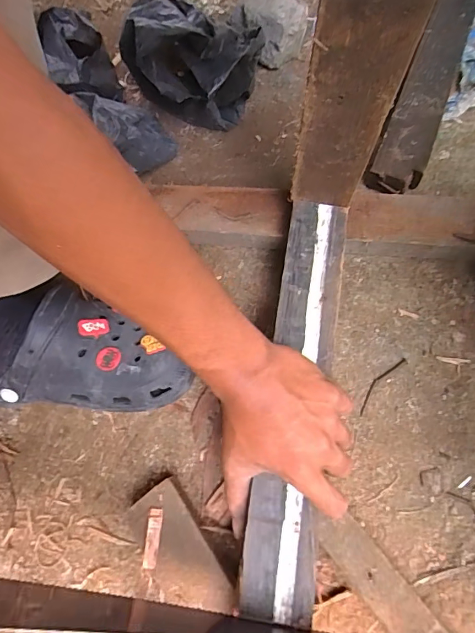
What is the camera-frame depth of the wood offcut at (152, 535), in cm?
33.9
